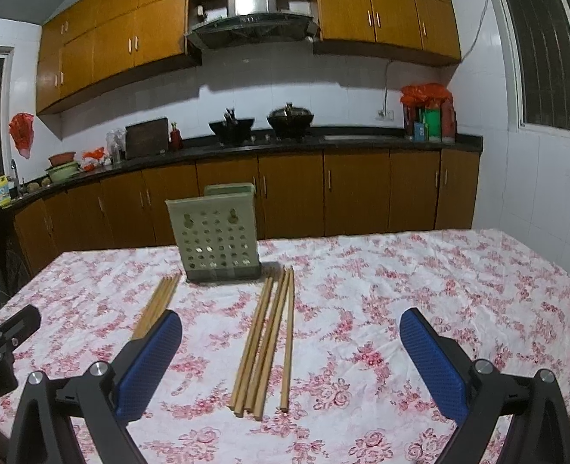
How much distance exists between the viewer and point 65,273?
0.456 m

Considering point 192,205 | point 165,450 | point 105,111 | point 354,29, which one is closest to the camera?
point 165,450

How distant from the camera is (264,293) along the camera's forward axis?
0.386m

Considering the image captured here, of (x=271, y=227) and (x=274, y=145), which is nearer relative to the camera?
(x=274, y=145)

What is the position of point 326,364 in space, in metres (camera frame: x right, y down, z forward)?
(0.043, 0.142, 0.256)

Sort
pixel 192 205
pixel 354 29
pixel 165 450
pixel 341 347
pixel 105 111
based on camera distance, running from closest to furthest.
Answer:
pixel 165 450
pixel 341 347
pixel 192 205
pixel 354 29
pixel 105 111

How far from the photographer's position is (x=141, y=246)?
1.691 m

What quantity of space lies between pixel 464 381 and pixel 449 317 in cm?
29.7

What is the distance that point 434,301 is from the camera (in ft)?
1.084

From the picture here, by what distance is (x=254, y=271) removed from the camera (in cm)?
42.9

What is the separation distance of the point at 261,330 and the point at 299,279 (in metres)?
0.129

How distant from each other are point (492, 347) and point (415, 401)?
0.134 meters

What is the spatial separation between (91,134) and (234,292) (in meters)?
2.527

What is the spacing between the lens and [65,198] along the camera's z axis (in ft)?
4.925

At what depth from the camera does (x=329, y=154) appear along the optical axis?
1.501m

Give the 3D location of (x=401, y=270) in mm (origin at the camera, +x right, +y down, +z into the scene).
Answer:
(202, 66, 428)

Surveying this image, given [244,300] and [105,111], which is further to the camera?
[105,111]

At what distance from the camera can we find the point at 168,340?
99 millimetres

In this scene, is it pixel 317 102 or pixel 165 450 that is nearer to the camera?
pixel 165 450

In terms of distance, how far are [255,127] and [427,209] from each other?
4.639 ft

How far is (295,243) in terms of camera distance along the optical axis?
0.551 metres

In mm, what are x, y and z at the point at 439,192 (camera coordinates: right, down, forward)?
(1055, -276, 1577)

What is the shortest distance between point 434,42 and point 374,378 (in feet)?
7.140
